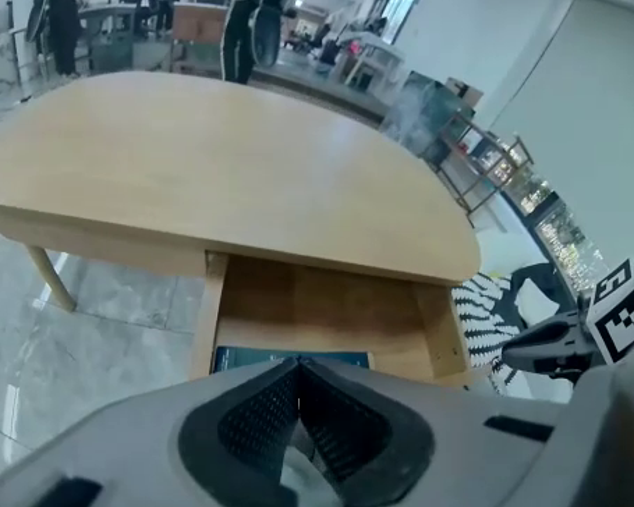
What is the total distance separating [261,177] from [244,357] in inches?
7.32

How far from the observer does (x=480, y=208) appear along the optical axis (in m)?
1.477

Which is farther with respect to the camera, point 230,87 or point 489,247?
point 489,247

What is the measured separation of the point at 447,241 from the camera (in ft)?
1.021

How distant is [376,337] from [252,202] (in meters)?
0.233

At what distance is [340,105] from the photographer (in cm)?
208.3

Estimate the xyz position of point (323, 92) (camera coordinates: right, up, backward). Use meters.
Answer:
(0.111, 1.724, -1.955)

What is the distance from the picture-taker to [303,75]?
199.0cm

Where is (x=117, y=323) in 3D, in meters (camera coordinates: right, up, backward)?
(-0.500, -0.182, -0.385)

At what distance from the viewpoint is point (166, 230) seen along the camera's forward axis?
13.7 centimetres

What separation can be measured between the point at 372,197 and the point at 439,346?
24.6 centimetres

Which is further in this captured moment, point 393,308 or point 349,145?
point 349,145

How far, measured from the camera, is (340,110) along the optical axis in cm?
199.9

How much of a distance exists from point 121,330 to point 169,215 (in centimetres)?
49.2

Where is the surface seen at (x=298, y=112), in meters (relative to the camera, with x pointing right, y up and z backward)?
(-0.033, 0.303, -0.402)

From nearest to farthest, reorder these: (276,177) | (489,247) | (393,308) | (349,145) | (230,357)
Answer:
(230,357)
(276,177)
(393,308)
(349,145)
(489,247)

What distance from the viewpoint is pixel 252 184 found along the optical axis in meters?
0.205

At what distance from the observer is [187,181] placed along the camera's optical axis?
0.173m

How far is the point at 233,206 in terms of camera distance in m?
0.177

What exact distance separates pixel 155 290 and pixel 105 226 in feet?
1.544

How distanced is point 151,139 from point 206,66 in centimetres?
230.3

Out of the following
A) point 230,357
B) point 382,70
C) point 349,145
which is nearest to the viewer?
point 230,357

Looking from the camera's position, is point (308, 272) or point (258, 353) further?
point (308, 272)
